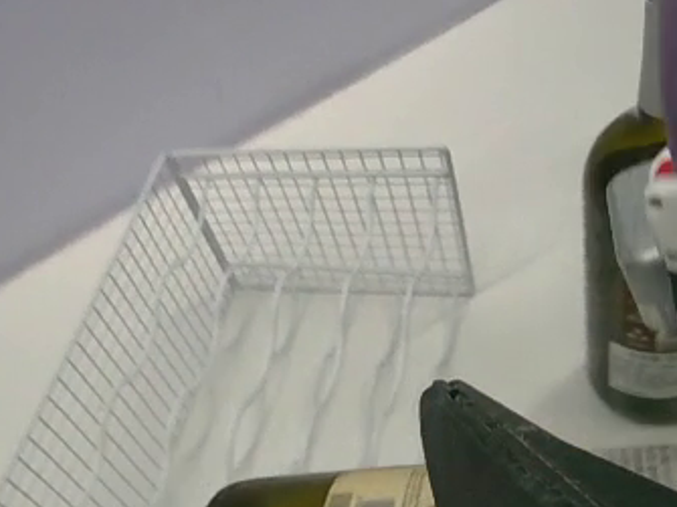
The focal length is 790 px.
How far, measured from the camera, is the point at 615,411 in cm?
50.9

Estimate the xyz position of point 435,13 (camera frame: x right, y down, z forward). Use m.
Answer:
(0.094, -0.238, 0.817)

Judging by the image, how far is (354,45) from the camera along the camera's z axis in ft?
2.59

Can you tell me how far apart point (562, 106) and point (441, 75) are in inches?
4.89

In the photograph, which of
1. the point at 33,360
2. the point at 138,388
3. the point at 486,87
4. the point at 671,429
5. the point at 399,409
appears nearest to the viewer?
the point at 671,429

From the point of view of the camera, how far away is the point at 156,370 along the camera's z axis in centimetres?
60.3

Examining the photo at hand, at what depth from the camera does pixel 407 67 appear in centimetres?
79.8

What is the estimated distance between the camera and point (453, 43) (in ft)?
2.65

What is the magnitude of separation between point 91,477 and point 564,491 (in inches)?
20.72

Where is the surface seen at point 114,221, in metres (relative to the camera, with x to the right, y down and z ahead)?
(-0.219, -0.032, 0.754)

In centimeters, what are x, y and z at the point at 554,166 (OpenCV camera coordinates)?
(17.0, -6.8, 66.2)

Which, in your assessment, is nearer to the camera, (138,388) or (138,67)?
(138,388)

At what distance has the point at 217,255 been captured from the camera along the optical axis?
66.3 cm

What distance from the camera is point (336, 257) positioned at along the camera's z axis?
65.4cm

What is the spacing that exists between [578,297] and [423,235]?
0.13 meters

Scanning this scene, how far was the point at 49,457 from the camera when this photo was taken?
582 millimetres

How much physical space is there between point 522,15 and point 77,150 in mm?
447

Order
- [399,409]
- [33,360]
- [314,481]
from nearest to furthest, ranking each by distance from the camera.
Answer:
[314,481], [399,409], [33,360]

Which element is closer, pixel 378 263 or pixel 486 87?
pixel 378 263

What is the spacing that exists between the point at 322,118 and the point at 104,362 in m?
0.32

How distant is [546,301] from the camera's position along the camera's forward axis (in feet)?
1.89

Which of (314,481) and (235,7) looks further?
(235,7)

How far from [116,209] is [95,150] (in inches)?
2.75
